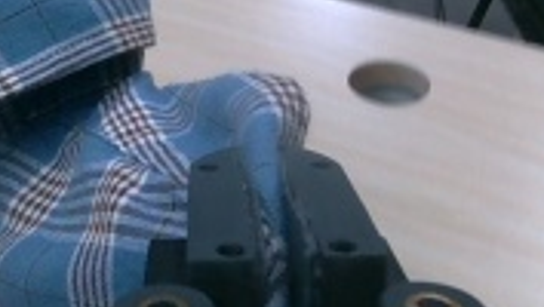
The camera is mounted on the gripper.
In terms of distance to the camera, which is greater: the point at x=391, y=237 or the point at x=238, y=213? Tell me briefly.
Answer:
The point at x=391, y=237 is further away.
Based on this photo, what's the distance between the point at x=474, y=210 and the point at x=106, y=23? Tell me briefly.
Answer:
That's roughly 24.4 cm.
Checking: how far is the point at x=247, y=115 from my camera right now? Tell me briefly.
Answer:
Depth: 12.0 cm.
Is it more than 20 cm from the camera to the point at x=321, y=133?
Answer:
yes
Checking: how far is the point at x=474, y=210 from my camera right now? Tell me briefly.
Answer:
Around 34.0 cm.
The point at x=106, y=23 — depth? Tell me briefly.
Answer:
The depth is 14.5 cm.
